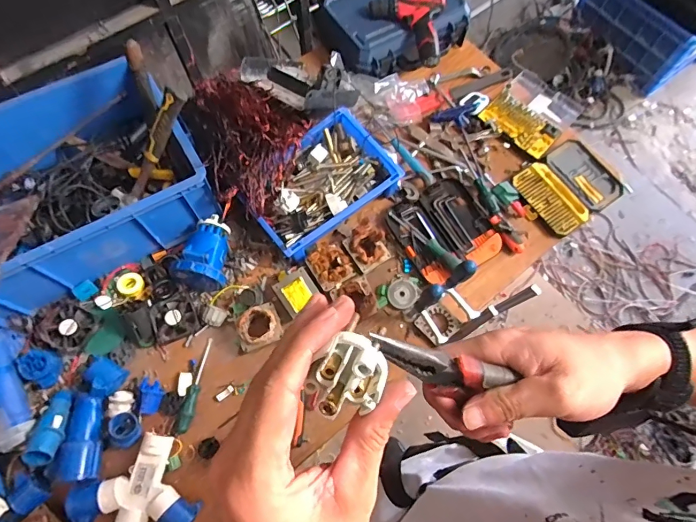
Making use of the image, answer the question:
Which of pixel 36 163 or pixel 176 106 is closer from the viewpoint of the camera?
pixel 176 106

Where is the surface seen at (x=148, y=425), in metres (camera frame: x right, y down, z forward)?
(-0.360, 0.299, 0.775)

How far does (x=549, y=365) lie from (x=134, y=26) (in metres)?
1.084

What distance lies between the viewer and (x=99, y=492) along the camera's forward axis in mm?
717

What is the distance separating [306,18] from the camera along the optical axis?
1239mm

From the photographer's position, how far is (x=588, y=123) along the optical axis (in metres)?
2.186

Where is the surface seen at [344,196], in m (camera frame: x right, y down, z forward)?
(-0.006, -0.138, 0.898)

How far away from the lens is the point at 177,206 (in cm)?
82.7

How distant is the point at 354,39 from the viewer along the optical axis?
1040 millimetres

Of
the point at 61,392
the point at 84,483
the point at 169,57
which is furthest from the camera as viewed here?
the point at 169,57

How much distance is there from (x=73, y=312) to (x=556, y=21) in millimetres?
2686

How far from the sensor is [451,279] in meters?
0.797

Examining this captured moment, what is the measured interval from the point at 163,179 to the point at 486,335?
80.3 centimetres

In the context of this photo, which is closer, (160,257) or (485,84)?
(160,257)

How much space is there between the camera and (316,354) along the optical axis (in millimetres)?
187

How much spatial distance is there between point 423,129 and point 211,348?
711 mm

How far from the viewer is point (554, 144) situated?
1044 millimetres

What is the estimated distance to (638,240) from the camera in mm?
1951

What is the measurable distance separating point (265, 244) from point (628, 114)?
233.9 centimetres

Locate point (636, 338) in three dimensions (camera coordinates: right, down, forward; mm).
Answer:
(194, 52, 274)

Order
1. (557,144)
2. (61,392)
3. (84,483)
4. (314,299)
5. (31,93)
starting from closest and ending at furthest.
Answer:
(314,299), (84,483), (61,392), (31,93), (557,144)

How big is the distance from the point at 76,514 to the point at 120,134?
74.7 centimetres

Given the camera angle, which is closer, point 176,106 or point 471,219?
point 176,106
